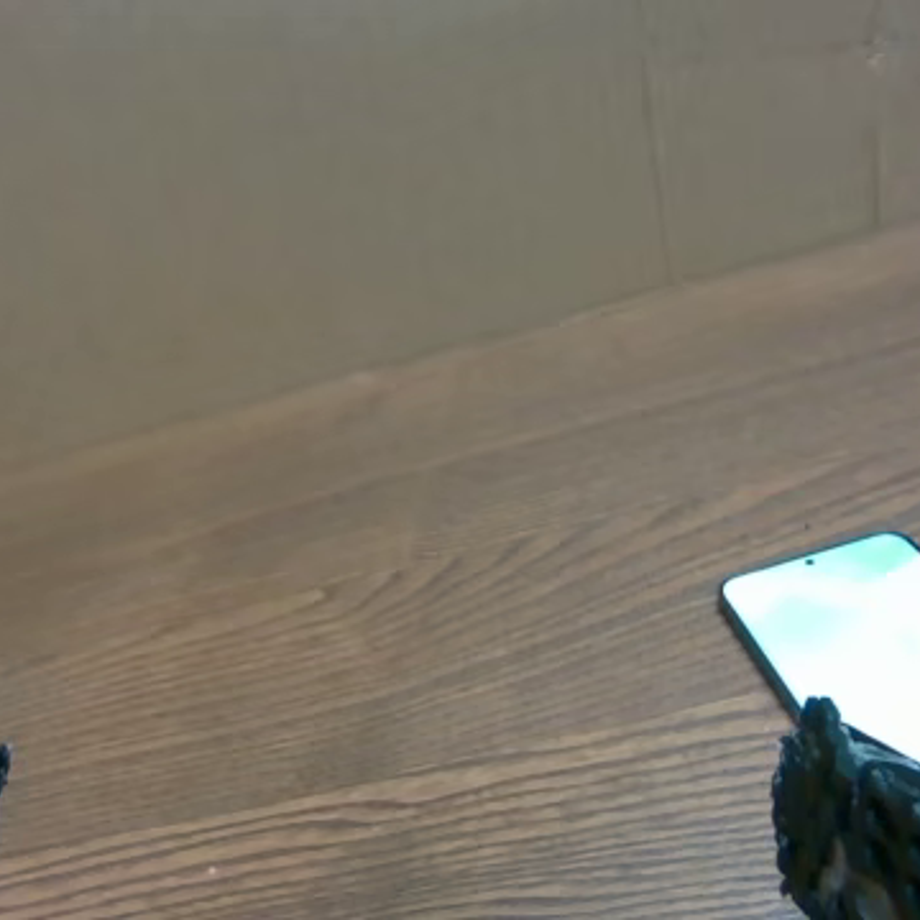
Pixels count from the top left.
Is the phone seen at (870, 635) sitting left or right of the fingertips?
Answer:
right
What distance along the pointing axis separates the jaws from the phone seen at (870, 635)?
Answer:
15.9 centimetres
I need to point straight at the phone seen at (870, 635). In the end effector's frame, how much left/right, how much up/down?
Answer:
right: 16.3 centimetres, down: 10.7 centimetres
